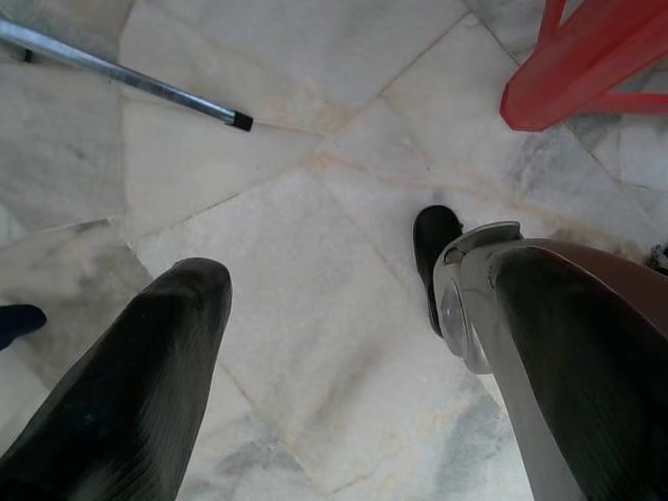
Of the point at (x=280, y=30) and the point at (x=124, y=77), the one nearer the lens is the point at (x=124, y=77).
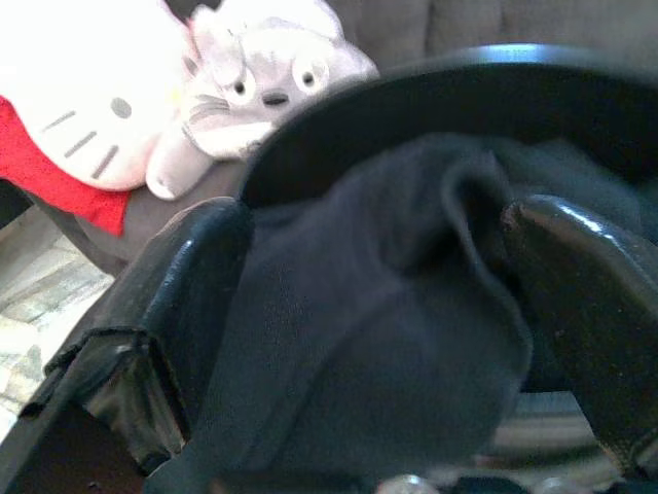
Of the point at (x=455, y=452) and the point at (x=232, y=216), the one nearer the lens is the point at (x=232, y=216).
